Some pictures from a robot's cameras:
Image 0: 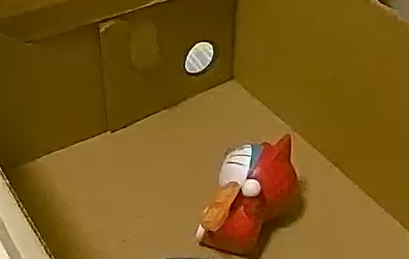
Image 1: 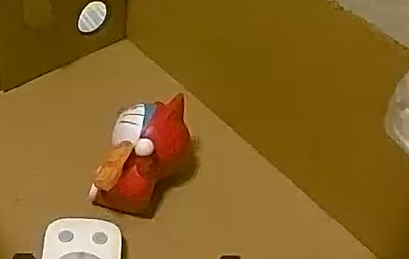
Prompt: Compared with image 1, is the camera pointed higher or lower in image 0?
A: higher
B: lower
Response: A

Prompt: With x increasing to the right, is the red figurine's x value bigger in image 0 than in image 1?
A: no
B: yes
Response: B

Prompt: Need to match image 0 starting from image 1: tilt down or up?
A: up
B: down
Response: A

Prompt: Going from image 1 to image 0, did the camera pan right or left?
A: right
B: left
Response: B

